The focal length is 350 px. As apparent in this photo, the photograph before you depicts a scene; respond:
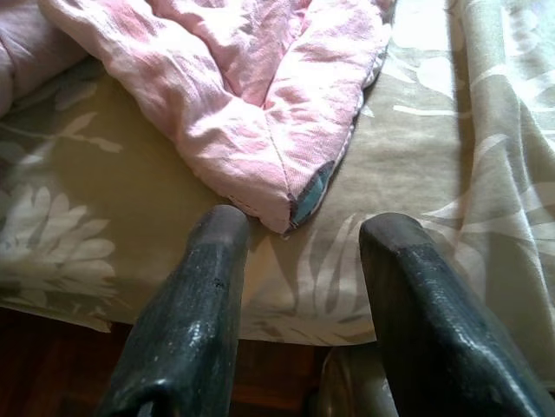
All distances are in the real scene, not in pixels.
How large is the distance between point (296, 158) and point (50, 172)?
13.7 centimetres

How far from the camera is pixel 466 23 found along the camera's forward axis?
20.3 cm

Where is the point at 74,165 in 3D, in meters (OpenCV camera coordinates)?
(-0.112, -0.023, 0.192)

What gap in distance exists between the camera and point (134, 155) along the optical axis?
0.618 ft

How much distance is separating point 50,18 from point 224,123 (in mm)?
91

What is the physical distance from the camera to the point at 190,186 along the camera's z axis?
0.18 m

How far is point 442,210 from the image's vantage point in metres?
0.18

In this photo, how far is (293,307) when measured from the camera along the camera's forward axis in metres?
0.20

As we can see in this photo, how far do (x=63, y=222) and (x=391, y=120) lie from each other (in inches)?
7.55

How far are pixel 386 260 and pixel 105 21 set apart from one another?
159 mm

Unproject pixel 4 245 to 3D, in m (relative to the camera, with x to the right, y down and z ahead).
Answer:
(-0.156, 0.022, 0.198)

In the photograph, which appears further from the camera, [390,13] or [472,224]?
[390,13]

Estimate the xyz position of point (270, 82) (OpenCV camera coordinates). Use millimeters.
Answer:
(-4, -67, 186)

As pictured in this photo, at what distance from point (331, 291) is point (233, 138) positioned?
0.10m

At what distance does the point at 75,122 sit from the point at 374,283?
18.5 centimetres

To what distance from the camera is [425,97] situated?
199mm

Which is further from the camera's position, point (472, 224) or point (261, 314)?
point (261, 314)

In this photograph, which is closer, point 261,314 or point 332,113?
point 332,113

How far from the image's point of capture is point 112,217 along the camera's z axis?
0.628ft

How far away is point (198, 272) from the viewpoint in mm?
64

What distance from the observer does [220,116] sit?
0.554 ft
